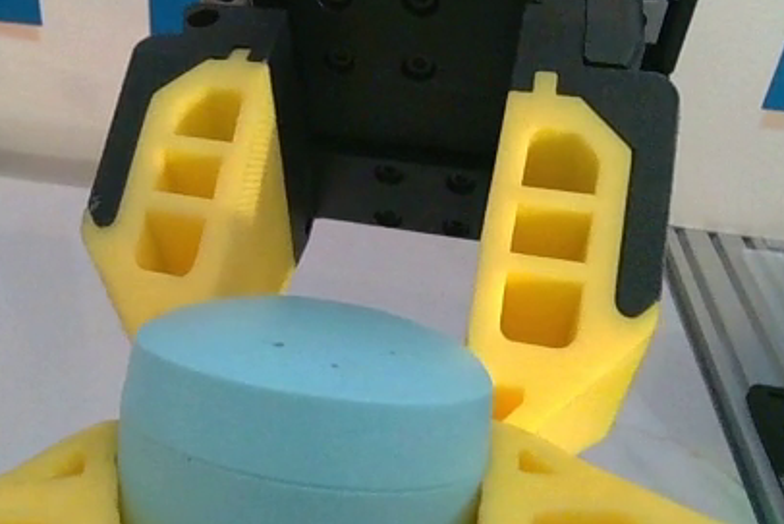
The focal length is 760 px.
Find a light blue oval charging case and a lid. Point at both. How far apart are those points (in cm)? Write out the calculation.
Light blue oval charging case: pixel (306, 436), depth ≈ 6.4 cm
Lid: pixel (280, 387), depth ≈ 6.6 cm
Difference across the image ≈ 0.4 cm
Depth difference = 6.6 − 6.4 = 0.2 cm
Straight-line distance = √(difference across the image² + depth difference²) = √(0.4² + 0.2²) = 0.4 cm
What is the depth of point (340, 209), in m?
0.180
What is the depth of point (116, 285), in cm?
12.0
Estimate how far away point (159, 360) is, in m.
0.072
